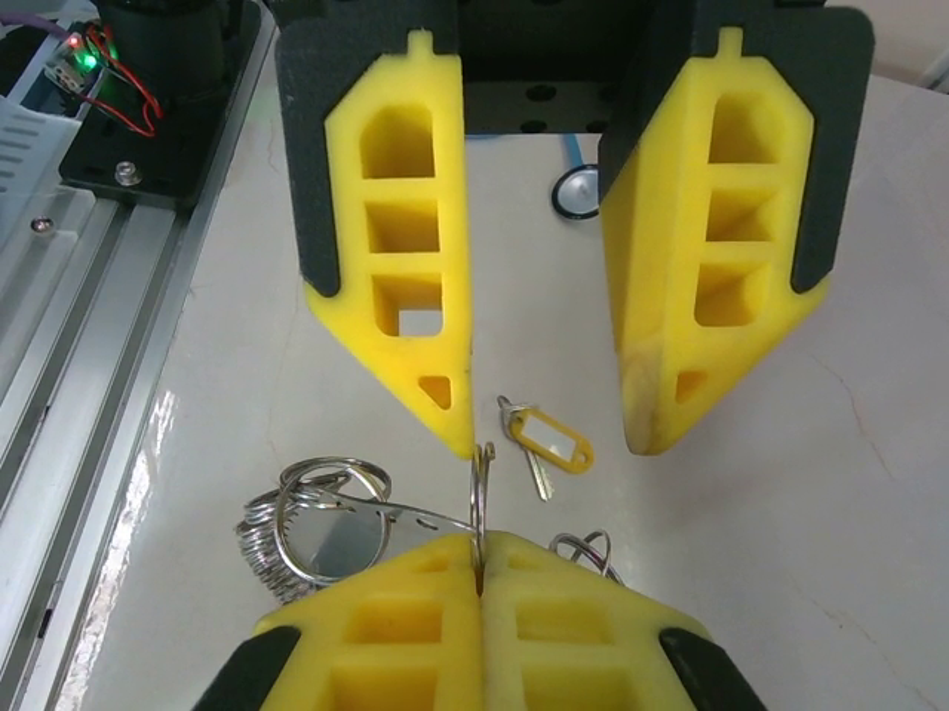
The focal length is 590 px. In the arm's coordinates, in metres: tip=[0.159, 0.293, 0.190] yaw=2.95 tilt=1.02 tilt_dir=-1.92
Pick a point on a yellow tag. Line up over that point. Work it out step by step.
Yellow tag: at (550, 442)
Going straight down, the gripper lands at: (365, 645)
Offset right in the picture ≈ 0.087 m
Offset up in the picture ≈ 0.100 m
Picture right, in the arm's axes = (cos(yaw), sin(yaw)) = (cos(2.95), sin(2.95)) = (-0.982, 0.190)
Picture up, in the arm's axes = (-sin(yaw), cos(yaw)) = (-0.190, -0.982)
Move = offset right × picture right + offset up × picture up = 0.087 × (-0.982, 0.190) + 0.100 × (-0.190, -0.982) = (-0.104, -0.082) m
New position = tip + move = (0.159, 0.293) + (-0.104, -0.082) = (0.055, 0.211) m
Length of the move = √((-0.104)² + (-0.082)²) = 0.132 m
Lined up to begin with (within 0.02 m)? 0.132 ≥ 0.02, so no
